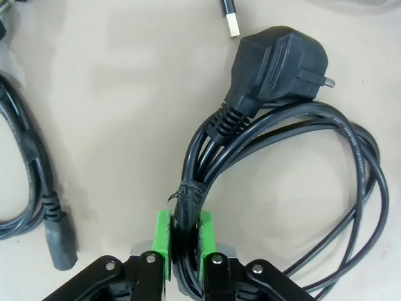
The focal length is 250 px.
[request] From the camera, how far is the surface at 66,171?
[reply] 14.9 centimetres
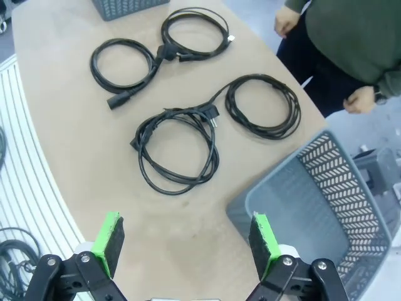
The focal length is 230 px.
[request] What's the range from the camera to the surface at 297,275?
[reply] 8.1 centimetres
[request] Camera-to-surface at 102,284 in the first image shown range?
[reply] 8.2 centimetres
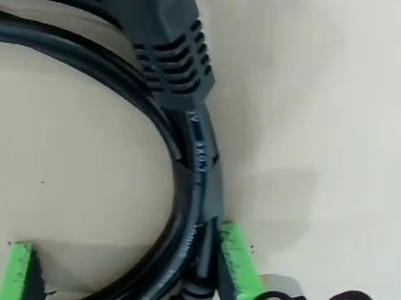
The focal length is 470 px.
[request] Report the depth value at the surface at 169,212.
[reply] 14.9 centimetres
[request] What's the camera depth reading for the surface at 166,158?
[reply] 14.0 centimetres
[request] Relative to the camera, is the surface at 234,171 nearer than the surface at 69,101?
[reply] No
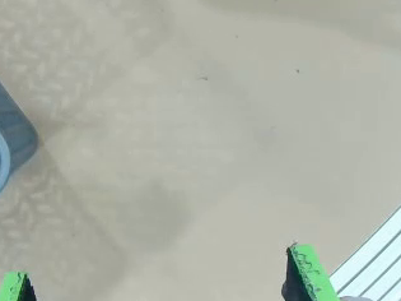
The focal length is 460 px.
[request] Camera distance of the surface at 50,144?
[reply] 35.6 centimetres
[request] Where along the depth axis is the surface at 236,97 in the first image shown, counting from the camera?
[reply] 10.6 centimetres
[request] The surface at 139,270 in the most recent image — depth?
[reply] 37.9 centimetres
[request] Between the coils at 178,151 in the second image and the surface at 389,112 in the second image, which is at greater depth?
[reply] The surface at 389,112 in the second image
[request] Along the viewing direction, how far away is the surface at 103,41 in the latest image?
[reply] 35.3 centimetres
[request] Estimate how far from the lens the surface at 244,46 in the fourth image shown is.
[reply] 36.9 centimetres
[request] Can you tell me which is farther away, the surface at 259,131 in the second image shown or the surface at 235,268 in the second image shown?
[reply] The surface at 259,131 in the second image shown
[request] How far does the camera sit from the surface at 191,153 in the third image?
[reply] 12.7 centimetres
